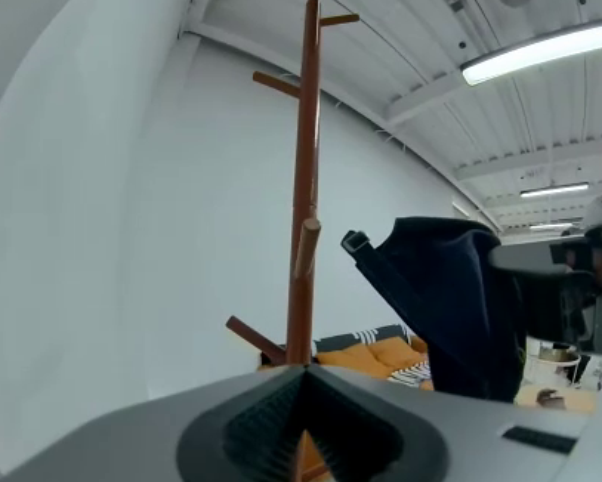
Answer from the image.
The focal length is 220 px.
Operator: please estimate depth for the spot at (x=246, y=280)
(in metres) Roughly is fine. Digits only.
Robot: 1.2
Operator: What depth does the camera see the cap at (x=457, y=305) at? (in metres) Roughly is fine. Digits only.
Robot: 0.2
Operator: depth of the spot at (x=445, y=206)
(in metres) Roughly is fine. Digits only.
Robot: 2.7
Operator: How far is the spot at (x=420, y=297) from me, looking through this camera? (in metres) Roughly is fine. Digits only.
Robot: 0.2
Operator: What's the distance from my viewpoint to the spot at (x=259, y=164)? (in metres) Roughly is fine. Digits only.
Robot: 1.3
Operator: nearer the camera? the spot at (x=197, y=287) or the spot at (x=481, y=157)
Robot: spot at (x=197, y=287)
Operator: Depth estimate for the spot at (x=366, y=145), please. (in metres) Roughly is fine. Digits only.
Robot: 1.9
